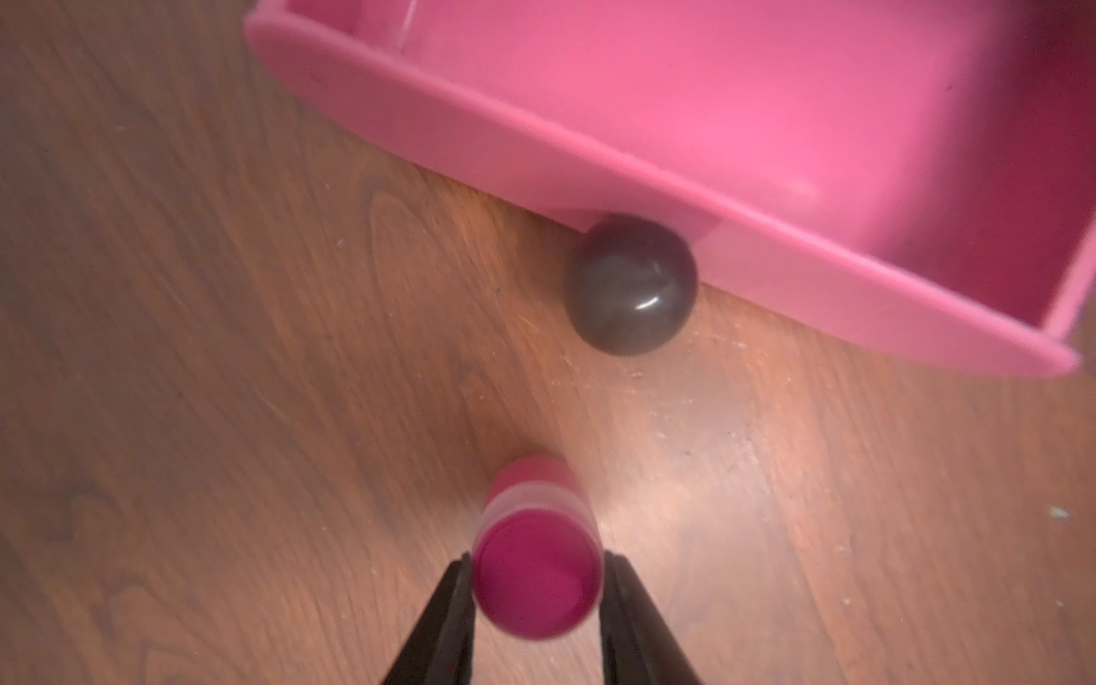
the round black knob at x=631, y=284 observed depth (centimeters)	8.4
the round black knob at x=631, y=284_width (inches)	1.2
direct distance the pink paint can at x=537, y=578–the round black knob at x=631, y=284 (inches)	2.5
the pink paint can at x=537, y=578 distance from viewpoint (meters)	0.085
